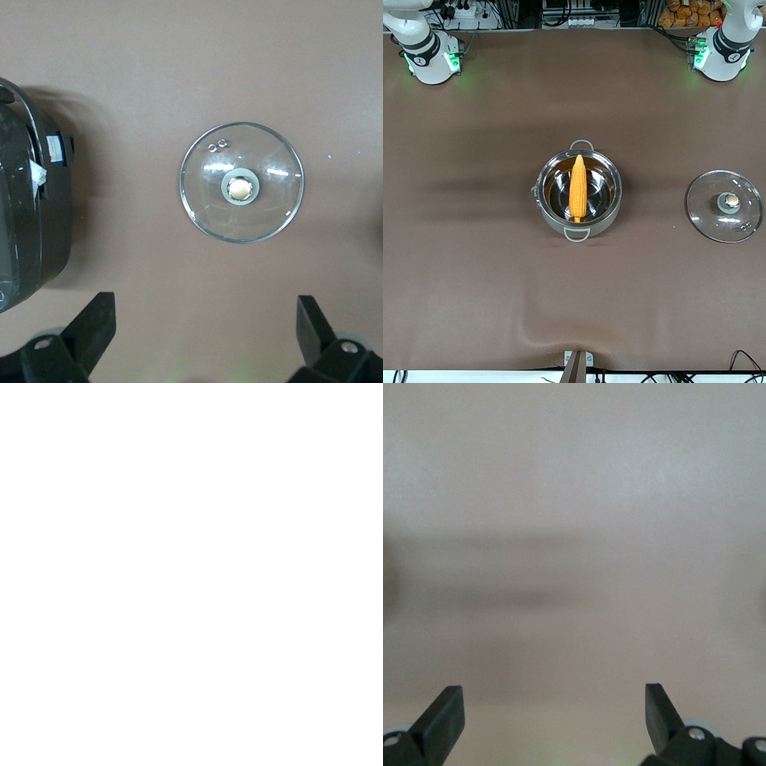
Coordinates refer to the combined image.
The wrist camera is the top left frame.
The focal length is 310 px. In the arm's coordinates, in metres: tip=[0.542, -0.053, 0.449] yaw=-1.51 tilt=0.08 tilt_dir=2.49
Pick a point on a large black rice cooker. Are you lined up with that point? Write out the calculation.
Large black rice cooker: pixel (8, 216)
Spot straight below the gripper: (231, 196)
Offset right in the picture ≈ -0.321 m
Offset up in the picture ≈ -0.006 m
Picture right, in the arm's axes = (cos(yaw), sin(yaw)) = (cos(-1.51), sin(-1.51)) = (0.061, -0.998)
Picture up, in the arm's axes = (-sin(yaw), cos(yaw)) = (0.998, 0.061)
Move = offset right × picture right + offset up × picture up = -0.321 × (0.061, -0.998) + (-0.006) × (0.998, 0.061) = (-0.026, 0.320) m
New position = tip + move = (0.542, -0.053) + (-0.026, 0.320) = (0.516, 0.267) m
Distance to move = √((-0.026)² + 0.320²) = 0.321 m
Lined up (within 0.02 m)? 0.321 ≥ 0.02, so no
